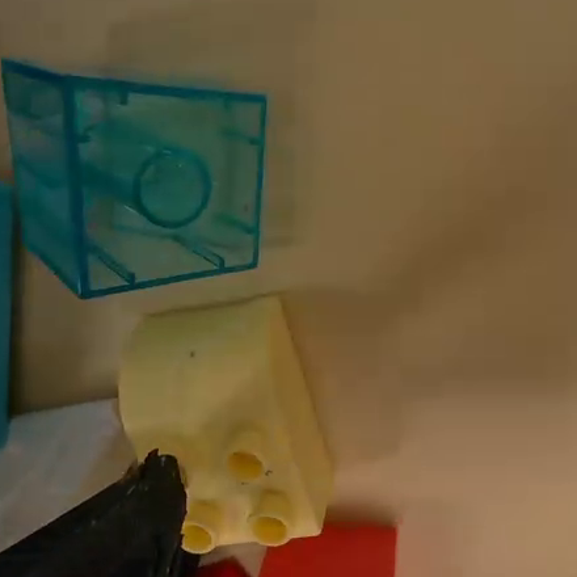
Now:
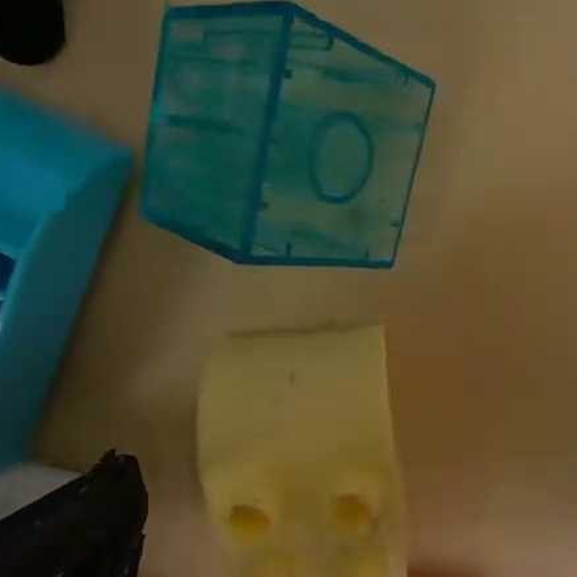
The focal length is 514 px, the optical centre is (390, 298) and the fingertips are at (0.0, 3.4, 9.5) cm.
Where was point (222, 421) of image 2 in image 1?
[140, 401]
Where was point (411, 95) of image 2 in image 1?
[239, 115]
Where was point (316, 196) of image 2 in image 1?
[156, 225]
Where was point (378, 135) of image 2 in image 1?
[211, 159]
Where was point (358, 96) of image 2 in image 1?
[179, 130]
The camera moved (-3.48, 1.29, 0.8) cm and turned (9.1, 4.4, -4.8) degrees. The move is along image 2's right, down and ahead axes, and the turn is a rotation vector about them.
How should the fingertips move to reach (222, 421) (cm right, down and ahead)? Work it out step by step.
Same point in image 1: (140, 401)
Lens distortion: small
Without the rotation = (140, 401) rotated by (-9.1, -4.4, 4.8) degrees = (64, 471)
Parallax in x = 64 - 222 = -158 px
Pixels from centre = 64 - 390 = -326 px
Depth = (focal length * move right - pixels from centre * move ahead) / parallax = (514 * (-3.48) - (-326) * 0.8) / (-158) = (-1788.72 - (-260.8)) / (-158) = -1527.92 / (-158) = 9.7 cm
Right of the camera = (x - centre x) * depth / focal length = (222 - 390) * 9.7 / 514 = -3.2 cm
Down from the camera = (y - centre y) * depth / focal length = (421 - 298) * 9.7 / 514 = 2.3 cm
From the fingertips = (right, down, depth) - fingertips = (-3.2, 2.3, 9.7) - (0.0, 3.4, 9.5) = (-3.2, -1.1, 0.2) cm
If I closed now, would that point be between the fingertips? maybe
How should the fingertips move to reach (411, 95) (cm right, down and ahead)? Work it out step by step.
Same point in image 1: (239, 115)
Lens distortion: small
Without the rotation = (239, 115) rotated by (-9.1, -4.4, 4.8) degrees = (215, 186)
Parallax in x = 215 - 411 = -196 px
Pixels from centre = 215 - 390 = -175 px
Depth = (focal length * move right - pixels from centre * move ahead) / parallax = (514 * (-3.48) - (-175) * 0.8) / (-196) = (-1788.72 - (-140)) / (-196) = -1648.72 / (-196) = 8.4 cm
Right of the camera = (x - centre x) * depth / focal length = (411 - 390) * 8.4 / 514 = 0.3 cm
Down from the camera = (y - centre y) * depth / focal length = (95 - 298) * 8.4 / 514 = -3.3 cm
From the fingertips = (right, down, depth) - fingertips = (0.3, -3.3, 8.4) - (0.0, 3.4, 9.5) = (0.3, -6.7, -1.1) cm
If I closed now, would that point be between the fingertips? no
